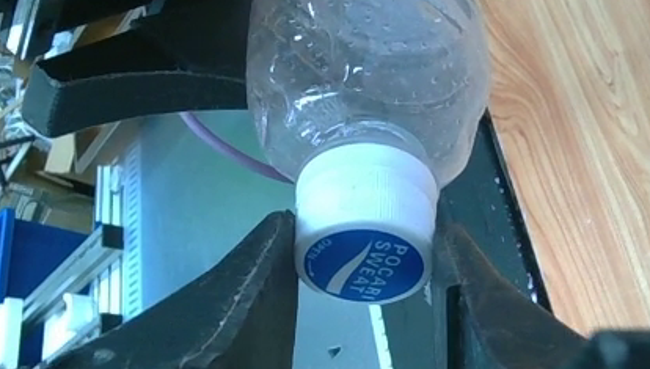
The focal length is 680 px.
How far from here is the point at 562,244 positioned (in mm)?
368

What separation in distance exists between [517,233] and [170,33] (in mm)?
262

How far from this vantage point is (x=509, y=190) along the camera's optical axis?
1.336 feet

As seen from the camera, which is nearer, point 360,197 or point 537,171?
point 360,197

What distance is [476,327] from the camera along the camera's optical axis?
8.4 cm

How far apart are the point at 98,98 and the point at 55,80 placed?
13 millimetres

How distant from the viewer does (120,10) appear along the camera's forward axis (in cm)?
19.2

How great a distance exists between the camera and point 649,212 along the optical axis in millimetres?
332

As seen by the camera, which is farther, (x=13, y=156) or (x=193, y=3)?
(x=13, y=156)

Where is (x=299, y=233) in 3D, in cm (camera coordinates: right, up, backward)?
(-0.5, -0.9, -13.3)

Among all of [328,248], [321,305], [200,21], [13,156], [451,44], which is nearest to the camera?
[321,305]

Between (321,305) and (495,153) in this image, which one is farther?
(495,153)

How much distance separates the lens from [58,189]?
10.512 feet

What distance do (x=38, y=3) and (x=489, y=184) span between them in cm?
30.6

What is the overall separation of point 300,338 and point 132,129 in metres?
0.823

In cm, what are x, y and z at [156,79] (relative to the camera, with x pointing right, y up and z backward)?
(-4.6, 2.9, -19.0)

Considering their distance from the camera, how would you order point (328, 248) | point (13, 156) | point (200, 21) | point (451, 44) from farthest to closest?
1. point (13, 156)
2. point (200, 21)
3. point (451, 44)
4. point (328, 248)

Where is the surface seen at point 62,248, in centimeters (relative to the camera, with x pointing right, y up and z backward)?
(-45.5, -11.0, -123.4)

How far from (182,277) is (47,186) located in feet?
8.894

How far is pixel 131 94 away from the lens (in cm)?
18.9

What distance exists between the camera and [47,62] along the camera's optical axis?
175mm

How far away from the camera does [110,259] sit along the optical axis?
2.754ft
